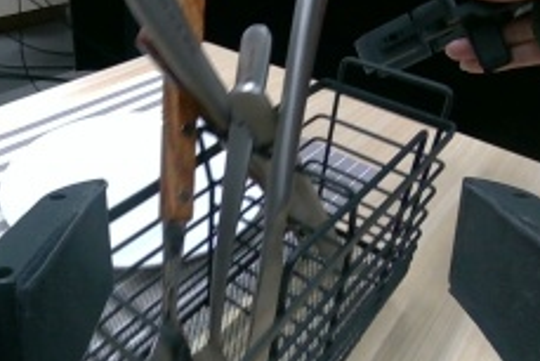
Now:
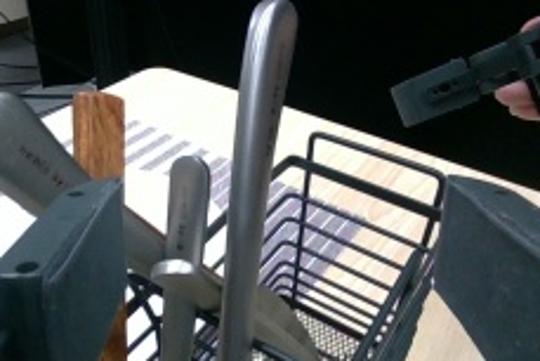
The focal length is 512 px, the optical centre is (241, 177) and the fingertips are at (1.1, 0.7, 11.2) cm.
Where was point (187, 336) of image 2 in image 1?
[243, 167]
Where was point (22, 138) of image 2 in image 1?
out of view
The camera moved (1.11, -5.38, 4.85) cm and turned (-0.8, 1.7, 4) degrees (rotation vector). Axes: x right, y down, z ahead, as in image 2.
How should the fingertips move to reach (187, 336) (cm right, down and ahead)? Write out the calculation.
In image 1: (243, 167)
Lens distortion: small
Corrected for the turn = (243, 167) rotated by (0.8, -1.7, -4) degrees = (227, 160)
Shift in y = 160 - 336 = -176 px
Pixels from centre = 160 - 177 = -17 px
Depth = (focal length · move down - pixels from centre · move ahead) / shift = (512 · (-5.38) - (-17) · 4.85) / (-176) = (-2754.56 - (-82.45)) / (-176) = -2672.11 / (-176) = 15.2 cm
Right of the camera = (x - centre x) · depth / focal length = (187 - 241) · 15.2 / 512 = -1.6 cm
Down from the camera = (y - centre y) · depth / focal length = (336 - 177) · 15.2 / 512 = 4.7 cm
From the fingertips = (right, down, depth) - fingertips = (-1.6, 4.7, 15.2) - (1.1, 0.7, 11.2) = (-2.7, 4.0, 4.0) cm
Between the fingers? no
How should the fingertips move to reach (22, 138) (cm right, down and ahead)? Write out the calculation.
In image 1: out of view, so can't triangulate
Depth by eye ≈ 10.9 cm
Right of the camera = (x - centre x) · depth / focal length = (22 - 241) · 10.9 / 512 = -4.7 cm
Down from the camera = (y - centre y) · depth / focal length = (138 - 177) · 10.9 / 512 = -0.8 cm
From the fingertips = (right, down, depth) - fingertips = (-4.7, -0.8, 10.9) - (1.1, 0.7, 11.2) = (-5.8, -1.5, -0.3) cm
Between the fingers? no
